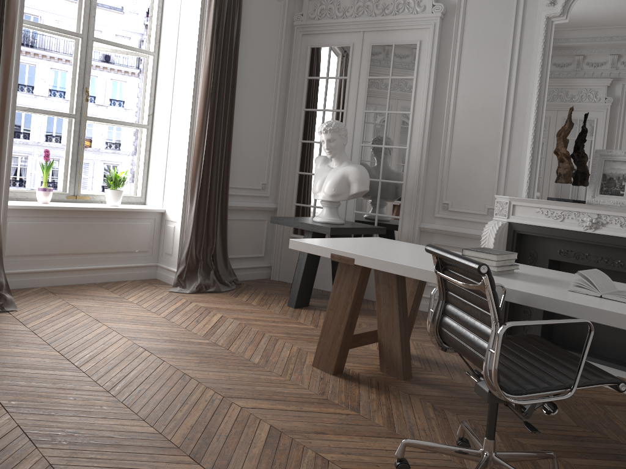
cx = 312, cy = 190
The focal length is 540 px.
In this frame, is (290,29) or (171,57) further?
(290,29)

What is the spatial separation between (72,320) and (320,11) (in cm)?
375

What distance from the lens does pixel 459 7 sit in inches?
195

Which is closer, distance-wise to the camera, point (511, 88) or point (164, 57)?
point (511, 88)

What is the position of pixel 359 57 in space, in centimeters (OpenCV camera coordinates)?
(46, -133, 537)

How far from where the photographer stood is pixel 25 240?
4446mm

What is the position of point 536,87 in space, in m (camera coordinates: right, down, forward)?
(1.88, -0.88, 4.56)

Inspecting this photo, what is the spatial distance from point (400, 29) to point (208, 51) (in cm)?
184

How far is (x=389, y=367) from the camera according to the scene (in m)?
3.27

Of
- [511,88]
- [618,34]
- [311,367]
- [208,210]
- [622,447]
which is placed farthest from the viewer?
[208,210]

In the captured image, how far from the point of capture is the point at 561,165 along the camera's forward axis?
420 centimetres

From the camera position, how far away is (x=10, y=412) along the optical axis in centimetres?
236

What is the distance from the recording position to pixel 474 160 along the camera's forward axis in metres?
4.87

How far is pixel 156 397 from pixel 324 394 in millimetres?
865

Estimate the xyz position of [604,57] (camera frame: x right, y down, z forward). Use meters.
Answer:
(2.27, -1.04, 4.21)

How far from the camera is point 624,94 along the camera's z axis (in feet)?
13.4

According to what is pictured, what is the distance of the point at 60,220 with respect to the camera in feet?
15.2

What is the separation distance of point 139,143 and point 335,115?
2037 millimetres

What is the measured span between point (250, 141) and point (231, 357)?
273 centimetres

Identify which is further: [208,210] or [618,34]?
[208,210]

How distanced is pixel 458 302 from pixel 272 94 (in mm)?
4010

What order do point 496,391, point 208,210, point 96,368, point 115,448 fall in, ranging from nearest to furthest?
point 496,391, point 115,448, point 96,368, point 208,210

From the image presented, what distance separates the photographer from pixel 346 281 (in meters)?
3.13
